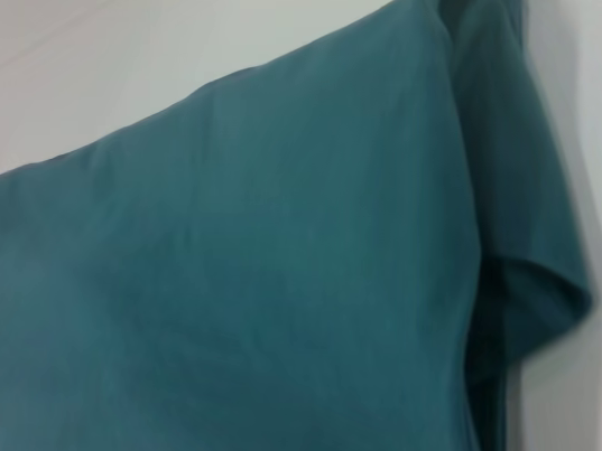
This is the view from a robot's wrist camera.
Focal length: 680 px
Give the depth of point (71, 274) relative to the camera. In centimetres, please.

38 cm.

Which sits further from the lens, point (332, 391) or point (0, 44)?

Point (0, 44).

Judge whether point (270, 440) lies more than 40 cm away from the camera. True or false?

False.

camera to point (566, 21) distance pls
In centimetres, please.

27 cm.

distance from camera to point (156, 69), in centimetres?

47 cm.

